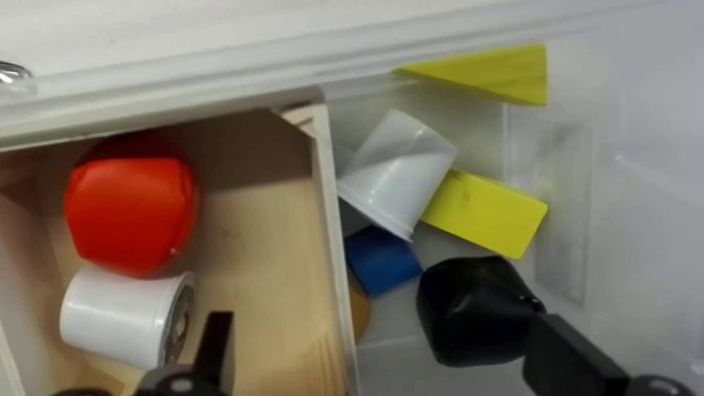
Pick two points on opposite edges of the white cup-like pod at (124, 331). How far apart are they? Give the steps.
Actual size ≈ 3.6 cm
Edge pixels: (123, 363), (128, 277)
Apparent size = √((128 - 123)² + (363 - 277)²) = 86 px
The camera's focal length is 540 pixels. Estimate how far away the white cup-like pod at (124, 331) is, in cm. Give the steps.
Depth = focal length × actual size / apparent size = 540 × 3.6 / 86 = 22.6 cm
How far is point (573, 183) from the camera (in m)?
0.262
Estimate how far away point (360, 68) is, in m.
0.257
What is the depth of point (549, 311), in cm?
29.1
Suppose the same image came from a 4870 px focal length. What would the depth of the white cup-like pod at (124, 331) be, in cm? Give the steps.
Depth = focal length × actual size / apparent size = 4870 × 3.6 / 86 = 203.9 cm
